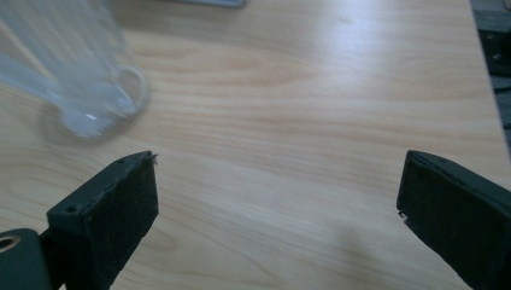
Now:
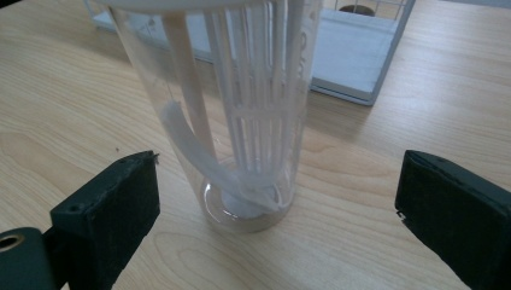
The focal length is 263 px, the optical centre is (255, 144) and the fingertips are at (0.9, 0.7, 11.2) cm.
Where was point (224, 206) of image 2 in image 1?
[66, 127]
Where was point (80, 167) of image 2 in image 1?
out of view
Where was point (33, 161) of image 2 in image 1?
out of view
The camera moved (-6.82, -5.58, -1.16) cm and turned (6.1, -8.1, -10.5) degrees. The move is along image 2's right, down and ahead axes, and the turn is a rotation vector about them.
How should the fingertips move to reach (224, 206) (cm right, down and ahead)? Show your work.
Match in image 1: (66, 127)
Lens distortion: small
With the camera's turn undone = (66, 127) rotated by (-6.1, 8.1, 10.5) degrees = (122, 127)
Shift in x = 122 - 224 = -102 px
Pixels from centre = 122 - 255 = -133 px
Depth = (focal length * move right - pixels from centre * move ahead) / shift = (263 * (-6.82) - (-133) * (-1.16)) / (-102) = (-1793.66 - 154.28) / (-102) = -1947.94 / (-102) = 19.1 cm
Right of the camera = (x - centre x) * depth / focal length = (224 - 255) * 19.1 / 263 = -2.3 cm
Down from the camera = (y - centre y) * depth / focal length = (206 - 144) * 19.1 / 263 = 4.5 cm
Offset = (right, down, depth) - fingertips = (-2.3, 4.5, 19.1) - (0.9, 0.7, 11.2) = (-3.2, 3.8, 7.9) cm
Between the fingers? no
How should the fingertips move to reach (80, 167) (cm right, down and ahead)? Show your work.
Match in image 1: out of view, so can't triangulate
Depth by eye: about 22.3 cm
Right of the camera: about -15.0 cm
Down from the camera: about 1.9 cm
Offset = (right, down, depth) - fingertips = (-15.0, 1.9, 22.3) - (0.9, 0.7, 11.2) = (-15.9, 1.2, 11.1) cm
Between the fingers? no
